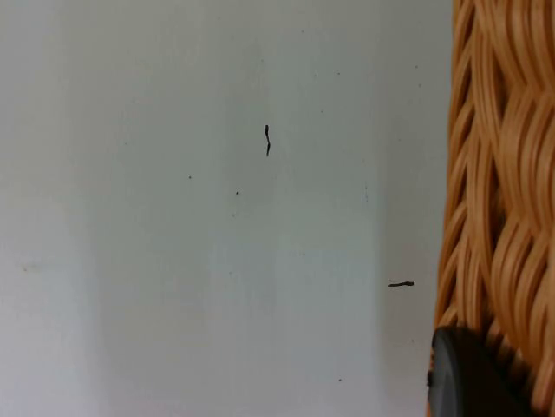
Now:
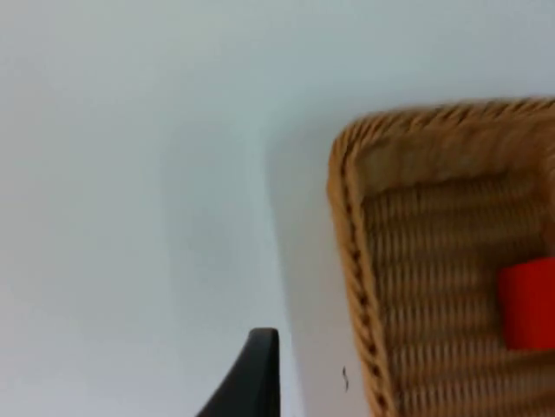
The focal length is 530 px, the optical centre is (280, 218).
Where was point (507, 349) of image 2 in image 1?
on the gripper
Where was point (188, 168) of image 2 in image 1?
out of view
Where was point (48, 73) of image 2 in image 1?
out of view
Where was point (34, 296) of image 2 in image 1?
out of view
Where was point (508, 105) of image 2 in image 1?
out of view
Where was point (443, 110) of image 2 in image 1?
out of view
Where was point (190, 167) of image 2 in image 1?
out of view
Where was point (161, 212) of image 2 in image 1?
out of view
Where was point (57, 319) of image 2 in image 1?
out of view
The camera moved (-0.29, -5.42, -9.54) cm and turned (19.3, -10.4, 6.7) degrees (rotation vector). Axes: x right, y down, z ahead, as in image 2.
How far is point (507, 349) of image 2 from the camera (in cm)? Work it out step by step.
Same point in image 1: it moves with the camera, so can't triangulate
Depth by eye ~ 10.7 cm
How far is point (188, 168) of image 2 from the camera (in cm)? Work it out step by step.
Same point in image 1: out of view, so can't triangulate
Depth by eye ~ 34.3 cm
